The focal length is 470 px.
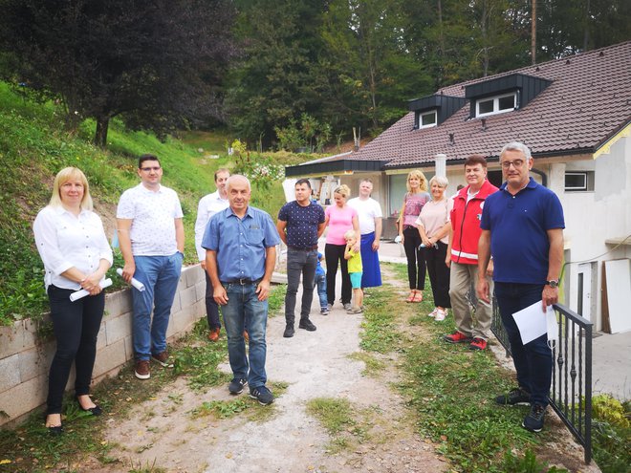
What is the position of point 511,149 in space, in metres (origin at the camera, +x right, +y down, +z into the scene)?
(1.37, -0.61, 3.29)

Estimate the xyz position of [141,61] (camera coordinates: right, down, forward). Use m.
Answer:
(-3.92, -3.93, 10.55)

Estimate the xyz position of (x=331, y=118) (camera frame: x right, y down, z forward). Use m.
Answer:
(1.12, -8.38, 33.53)

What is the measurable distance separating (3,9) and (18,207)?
6440 mm

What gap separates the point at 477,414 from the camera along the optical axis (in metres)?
3.46

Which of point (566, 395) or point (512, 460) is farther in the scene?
point (566, 395)

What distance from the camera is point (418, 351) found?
4.83 m

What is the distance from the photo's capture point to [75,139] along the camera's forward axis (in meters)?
9.19

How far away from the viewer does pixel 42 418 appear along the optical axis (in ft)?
10.8

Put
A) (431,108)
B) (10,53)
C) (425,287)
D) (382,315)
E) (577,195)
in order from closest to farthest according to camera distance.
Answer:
1. (382,315)
2. (425,287)
3. (10,53)
4. (577,195)
5. (431,108)

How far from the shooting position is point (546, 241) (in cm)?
318

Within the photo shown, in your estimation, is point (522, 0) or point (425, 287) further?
point (522, 0)

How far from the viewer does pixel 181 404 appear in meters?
3.71

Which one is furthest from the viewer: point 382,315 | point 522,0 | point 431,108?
point 522,0

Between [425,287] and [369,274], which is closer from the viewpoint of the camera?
[369,274]

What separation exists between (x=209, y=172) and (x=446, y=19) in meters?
22.1

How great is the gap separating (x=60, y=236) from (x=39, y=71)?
836 centimetres

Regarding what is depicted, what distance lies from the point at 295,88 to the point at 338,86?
311 cm

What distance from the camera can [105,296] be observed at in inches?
156

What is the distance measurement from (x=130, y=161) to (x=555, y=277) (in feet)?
32.7

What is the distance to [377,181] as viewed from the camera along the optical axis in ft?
55.6

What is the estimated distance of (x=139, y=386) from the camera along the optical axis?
400 centimetres

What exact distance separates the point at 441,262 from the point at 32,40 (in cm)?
946
